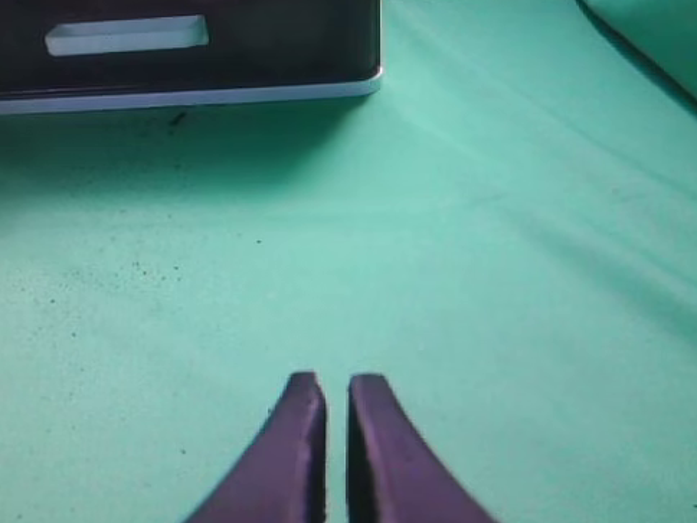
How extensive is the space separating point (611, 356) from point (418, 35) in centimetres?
35.7

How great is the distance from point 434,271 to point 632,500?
139 millimetres

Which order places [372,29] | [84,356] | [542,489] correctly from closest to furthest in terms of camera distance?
1. [542,489]
2. [84,356]
3. [372,29]

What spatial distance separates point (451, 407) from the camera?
0.988 ft

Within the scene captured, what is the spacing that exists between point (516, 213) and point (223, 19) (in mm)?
236

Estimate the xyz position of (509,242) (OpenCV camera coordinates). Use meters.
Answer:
(0.085, -0.010, 0.378)

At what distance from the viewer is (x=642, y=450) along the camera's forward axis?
282 millimetres

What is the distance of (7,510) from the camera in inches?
10.77

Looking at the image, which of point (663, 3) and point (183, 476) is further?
point (663, 3)

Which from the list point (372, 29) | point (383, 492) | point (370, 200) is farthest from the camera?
point (372, 29)

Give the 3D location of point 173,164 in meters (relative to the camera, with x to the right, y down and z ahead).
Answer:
(-0.112, -0.062, 0.449)

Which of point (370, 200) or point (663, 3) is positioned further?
point (663, 3)

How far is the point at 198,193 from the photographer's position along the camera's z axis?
42.4 centimetres

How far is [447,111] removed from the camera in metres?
0.48

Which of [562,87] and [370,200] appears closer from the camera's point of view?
[370,200]

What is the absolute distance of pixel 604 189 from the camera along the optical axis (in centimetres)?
40.8

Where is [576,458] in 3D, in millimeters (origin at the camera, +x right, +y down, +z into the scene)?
(88, 75, 281)

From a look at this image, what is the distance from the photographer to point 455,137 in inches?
18.08

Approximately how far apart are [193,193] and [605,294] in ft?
0.78

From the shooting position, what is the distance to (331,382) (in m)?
0.31

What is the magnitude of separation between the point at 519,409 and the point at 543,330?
47mm

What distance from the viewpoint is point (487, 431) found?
0.29 meters

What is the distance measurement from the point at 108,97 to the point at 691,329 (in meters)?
0.40
